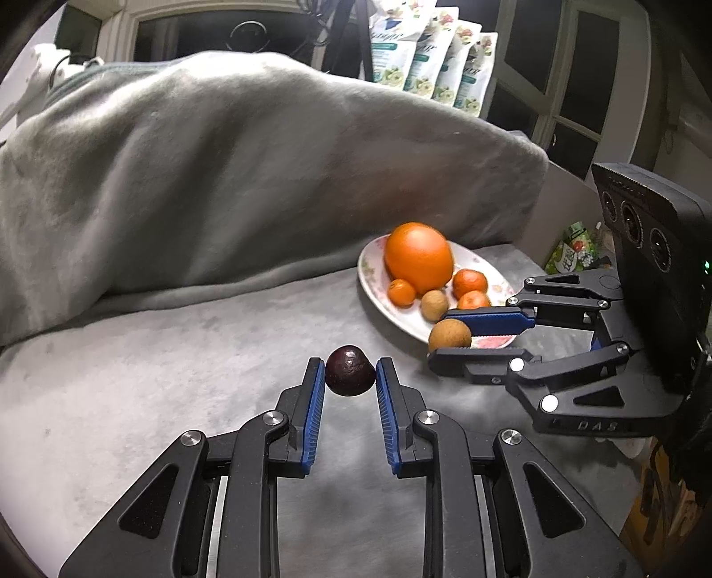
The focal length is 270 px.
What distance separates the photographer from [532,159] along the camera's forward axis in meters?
0.33

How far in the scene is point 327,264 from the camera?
0.29 meters

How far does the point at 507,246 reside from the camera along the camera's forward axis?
16.89 inches

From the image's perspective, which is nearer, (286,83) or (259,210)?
(286,83)

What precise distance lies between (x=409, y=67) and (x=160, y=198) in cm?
40.2

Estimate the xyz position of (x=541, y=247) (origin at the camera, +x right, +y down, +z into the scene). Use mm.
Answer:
(501, -125, 585)

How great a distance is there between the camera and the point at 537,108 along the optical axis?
1.13 m

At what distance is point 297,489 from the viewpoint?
131mm

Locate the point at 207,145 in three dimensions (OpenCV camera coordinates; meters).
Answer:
(-0.103, -0.108, 0.155)

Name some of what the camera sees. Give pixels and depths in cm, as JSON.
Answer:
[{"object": "small dark purple fruit", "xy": [350, 371], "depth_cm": 11.6}, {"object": "grey blanket", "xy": [133, 356], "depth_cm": 16.5}]

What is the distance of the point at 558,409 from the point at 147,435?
0.23 m

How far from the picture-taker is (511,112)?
1143 mm

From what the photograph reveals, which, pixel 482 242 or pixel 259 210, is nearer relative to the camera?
pixel 259 210

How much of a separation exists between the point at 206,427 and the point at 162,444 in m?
0.04

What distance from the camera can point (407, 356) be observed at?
22.4 cm

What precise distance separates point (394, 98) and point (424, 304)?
0.642 ft

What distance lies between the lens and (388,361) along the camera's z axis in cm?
11.8

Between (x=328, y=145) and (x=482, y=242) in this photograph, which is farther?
(x=482, y=242)
